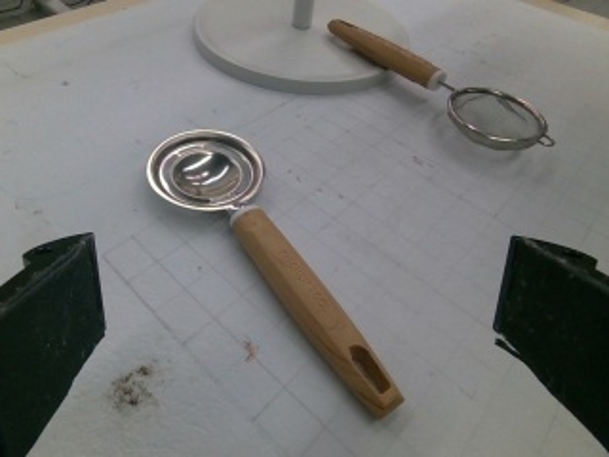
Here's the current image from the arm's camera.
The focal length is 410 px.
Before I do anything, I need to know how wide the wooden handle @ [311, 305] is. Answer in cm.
2.1 cm
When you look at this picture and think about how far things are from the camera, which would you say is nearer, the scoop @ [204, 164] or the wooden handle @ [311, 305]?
the wooden handle
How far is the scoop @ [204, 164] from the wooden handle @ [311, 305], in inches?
4.6 in
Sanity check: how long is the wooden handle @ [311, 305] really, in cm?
12.1 cm
